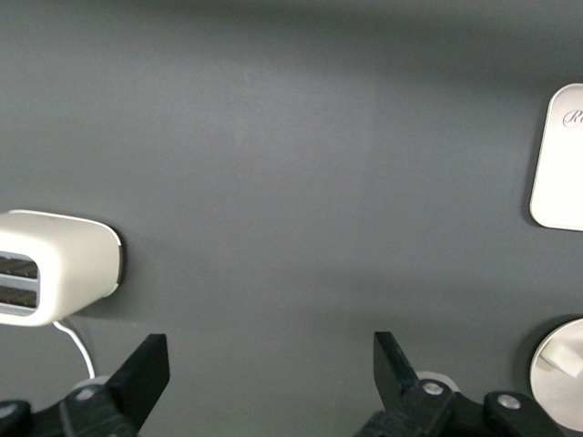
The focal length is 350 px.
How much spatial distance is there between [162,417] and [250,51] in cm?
67.6

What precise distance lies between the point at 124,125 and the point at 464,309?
0.655 metres

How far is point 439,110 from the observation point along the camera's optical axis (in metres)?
0.555

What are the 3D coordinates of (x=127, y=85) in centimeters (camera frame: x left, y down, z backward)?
(27.8, -23.0, -58.6)

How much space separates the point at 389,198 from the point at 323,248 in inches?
5.40

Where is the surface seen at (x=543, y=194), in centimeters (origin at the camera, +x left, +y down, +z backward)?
(-39.6, -4.5, -55.6)

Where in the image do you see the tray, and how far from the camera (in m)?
(560, 159), 0.548 m

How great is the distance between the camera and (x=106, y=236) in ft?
1.926

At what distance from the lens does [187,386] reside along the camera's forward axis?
0.650 metres

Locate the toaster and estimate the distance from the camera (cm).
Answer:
(55, 265), 46.5 cm

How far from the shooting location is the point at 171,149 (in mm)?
595

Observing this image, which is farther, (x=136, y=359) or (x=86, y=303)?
(x=86, y=303)

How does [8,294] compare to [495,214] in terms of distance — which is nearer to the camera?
[8,294]

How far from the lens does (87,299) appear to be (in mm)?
547

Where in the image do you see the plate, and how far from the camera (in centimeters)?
(547, 364), 58.9 centimeters

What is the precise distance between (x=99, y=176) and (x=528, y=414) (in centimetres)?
66.7

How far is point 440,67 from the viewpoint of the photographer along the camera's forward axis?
0.547 m

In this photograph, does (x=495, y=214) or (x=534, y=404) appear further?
(x=495, y=214)

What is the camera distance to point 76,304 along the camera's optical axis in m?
0.521

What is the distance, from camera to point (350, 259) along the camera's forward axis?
1.957ft
